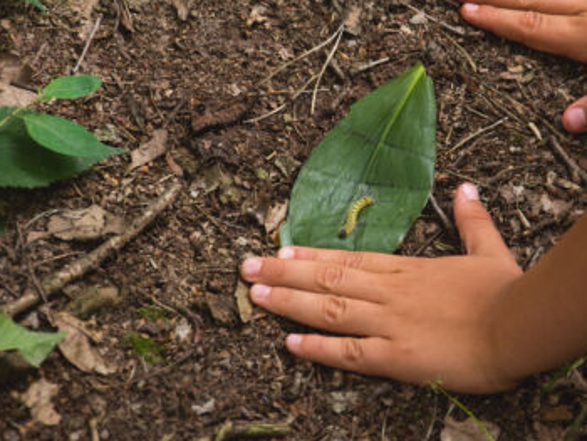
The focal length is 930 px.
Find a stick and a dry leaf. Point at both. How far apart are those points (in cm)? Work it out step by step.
Stick: pixel (93, 255), depth ≈ 52.5 cm
Dry leaf: pixel (473, 438), depth ≈ 51.2 cm
Difference in the image plane ≈ 23.4 cm
Depth difference = 52.5 - 51.2 = 1.3 cm
Distance = sqrt(difference in the image plane^2 + depth difference^2) = sqrt(23.4^2 + 1.3^2) = 23.4 cm
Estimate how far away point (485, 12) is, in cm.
63.5
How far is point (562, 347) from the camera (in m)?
0.47
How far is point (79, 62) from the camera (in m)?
0.58
